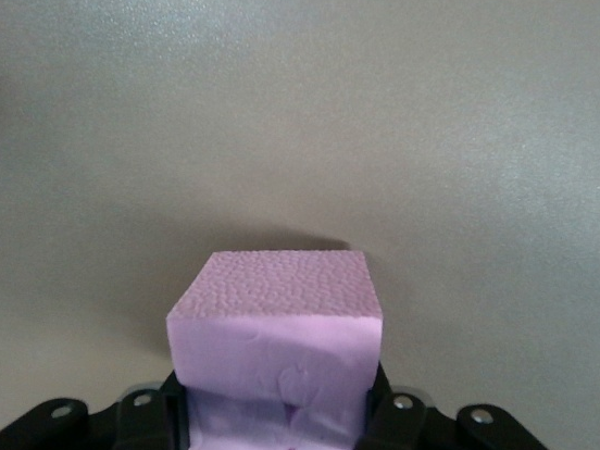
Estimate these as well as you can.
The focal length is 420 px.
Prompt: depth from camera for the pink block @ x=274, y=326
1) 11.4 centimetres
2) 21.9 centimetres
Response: 1

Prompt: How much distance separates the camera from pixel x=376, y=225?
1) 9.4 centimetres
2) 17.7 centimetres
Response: 2

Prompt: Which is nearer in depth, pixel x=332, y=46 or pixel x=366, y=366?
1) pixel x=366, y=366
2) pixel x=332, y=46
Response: 1

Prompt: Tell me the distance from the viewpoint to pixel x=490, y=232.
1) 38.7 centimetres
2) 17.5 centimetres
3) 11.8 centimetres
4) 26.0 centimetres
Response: 2

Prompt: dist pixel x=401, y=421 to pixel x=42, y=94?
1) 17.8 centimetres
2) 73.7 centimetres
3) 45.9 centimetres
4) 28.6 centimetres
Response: 1

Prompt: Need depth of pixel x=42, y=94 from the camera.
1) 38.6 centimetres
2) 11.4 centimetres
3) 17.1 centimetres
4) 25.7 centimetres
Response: 3

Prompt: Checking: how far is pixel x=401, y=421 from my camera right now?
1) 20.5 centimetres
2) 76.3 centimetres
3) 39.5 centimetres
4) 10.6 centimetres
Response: 4

